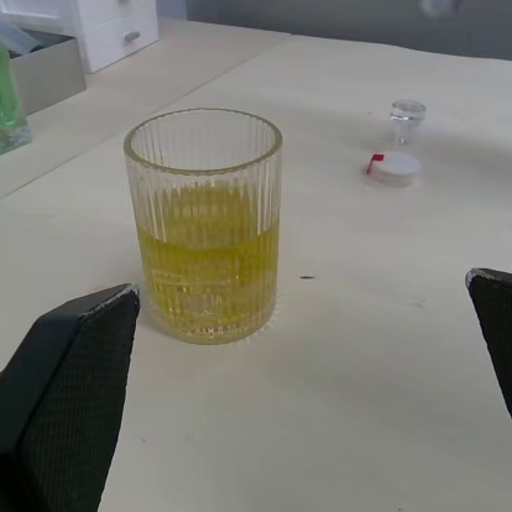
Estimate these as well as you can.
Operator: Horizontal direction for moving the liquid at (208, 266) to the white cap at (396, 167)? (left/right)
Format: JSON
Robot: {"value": "right"}
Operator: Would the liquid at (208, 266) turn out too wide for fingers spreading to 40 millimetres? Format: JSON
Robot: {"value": true}
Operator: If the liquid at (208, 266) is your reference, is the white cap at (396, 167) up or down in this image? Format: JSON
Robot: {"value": "up"}
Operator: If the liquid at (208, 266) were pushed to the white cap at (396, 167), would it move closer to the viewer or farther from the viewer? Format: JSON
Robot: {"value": "farther"}
